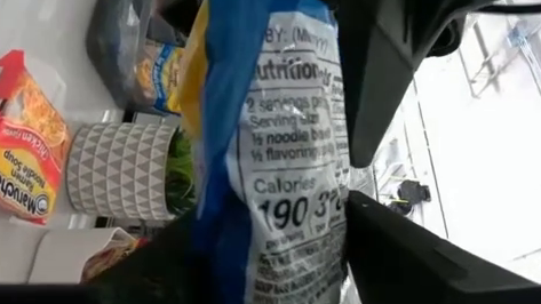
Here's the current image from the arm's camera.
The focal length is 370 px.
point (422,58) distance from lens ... 0.121 metres
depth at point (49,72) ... 0.387 metres
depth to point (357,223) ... 0.092 metres
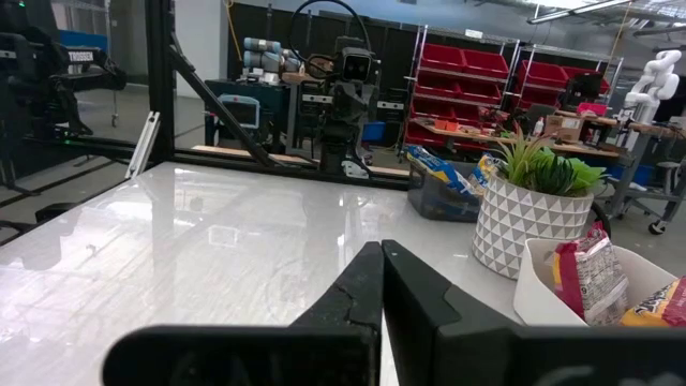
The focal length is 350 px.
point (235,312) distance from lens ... 0.334 metres
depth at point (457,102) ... 3.897 metres
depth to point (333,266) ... 0.436 metres
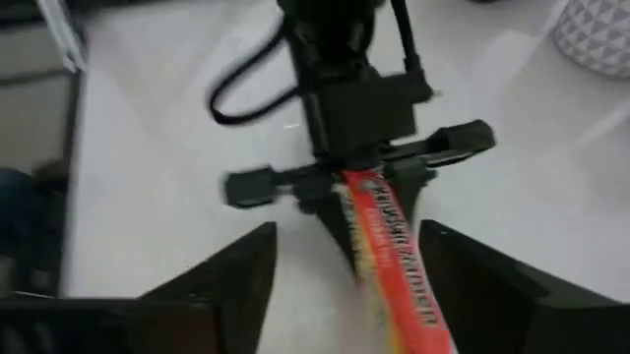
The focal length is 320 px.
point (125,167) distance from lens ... 0.317 metres
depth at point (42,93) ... 0.381 metres
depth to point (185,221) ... 0.287 metres
